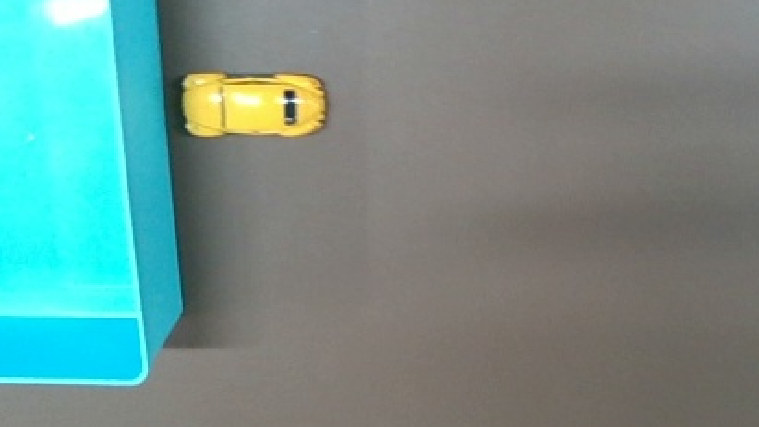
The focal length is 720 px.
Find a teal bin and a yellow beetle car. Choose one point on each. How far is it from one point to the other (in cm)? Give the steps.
Teal bin: pixel (8, 250), depth ≈ 58.7 cm
Yellow beetle car: pixel (283, 104), depth ≈ 52.6 cm
Offset across the image ≈ 26.5 cm
Depth offset = 58.7 - 52.6 = 6.1 cm
Total distance = √(offset across the image² + depth offset²) = √(26.5² + 6.1²) = 27.2 cm
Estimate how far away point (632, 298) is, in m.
0.59
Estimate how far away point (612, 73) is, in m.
0.54
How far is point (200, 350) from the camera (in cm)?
60.7
